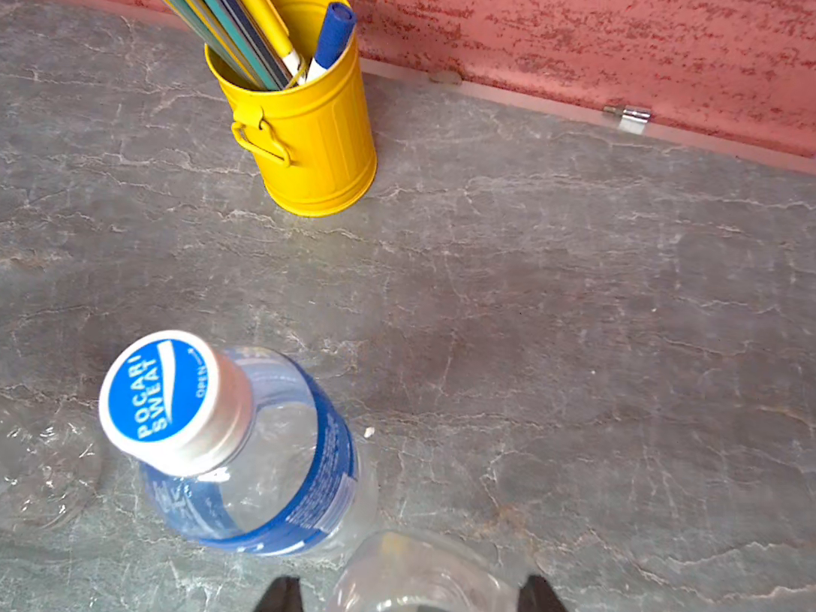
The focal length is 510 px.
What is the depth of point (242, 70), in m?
0.311
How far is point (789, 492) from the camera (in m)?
0.296
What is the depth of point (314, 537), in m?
0.192
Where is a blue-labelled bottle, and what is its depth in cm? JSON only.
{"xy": [232, 429], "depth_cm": 12.9}
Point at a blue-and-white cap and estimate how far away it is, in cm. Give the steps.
Position in the image: (177, 403)
Edge pixels: (111, 367), (243, 438)
Apparent span = sqrt((243 - 111)^2 + (438 - 367)^2) = 150 px
True span ≈ 3.6 cm
Distance from the camera = focal length * true span / apparent span = 510 * 3.6 / 150 = 12.2 cm
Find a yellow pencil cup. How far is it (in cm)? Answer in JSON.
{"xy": [302, 128], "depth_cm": 31.3}
